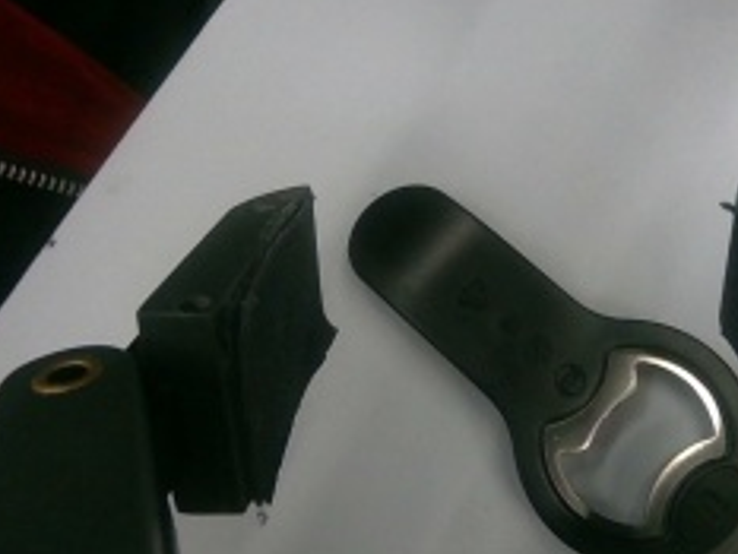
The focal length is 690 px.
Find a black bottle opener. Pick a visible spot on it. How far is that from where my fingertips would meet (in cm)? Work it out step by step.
Where the fingertips would meet: at (528, 289), depth ≈ 11.2 cm
Black bottle opener: at (555, 359), depth ≈ 13.4 cm
Ahead = object depth − fingertip depth = 13.4 − 11.2 = 2.2 cm
Right of the fingertips ≈ 0.7 cm
Down from the fingertips ≈ 1.5 cm
Distance = √(ahead² + right² + down²) = √(2.2² + 0.7² + 1.5²) = 2.8 cm
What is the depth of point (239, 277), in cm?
7.8
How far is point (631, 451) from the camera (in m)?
0.134
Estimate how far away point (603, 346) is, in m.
0.134
